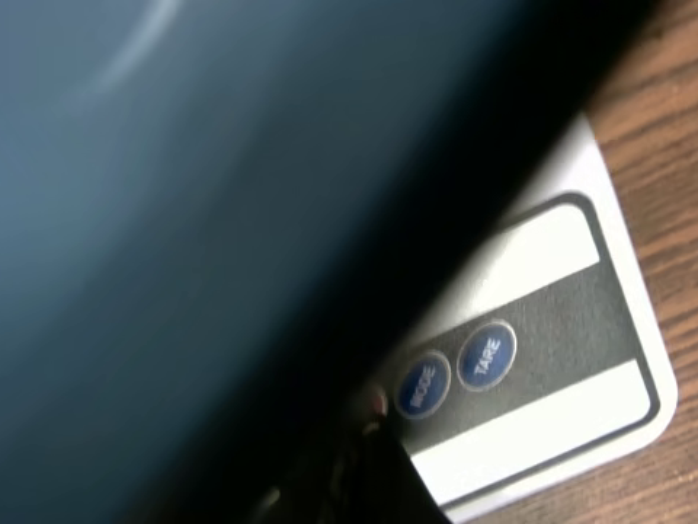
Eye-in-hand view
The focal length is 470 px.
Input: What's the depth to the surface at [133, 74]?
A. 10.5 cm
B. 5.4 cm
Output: A
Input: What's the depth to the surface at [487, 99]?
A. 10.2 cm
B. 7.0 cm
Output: A
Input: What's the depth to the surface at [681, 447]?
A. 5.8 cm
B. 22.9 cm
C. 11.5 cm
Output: C
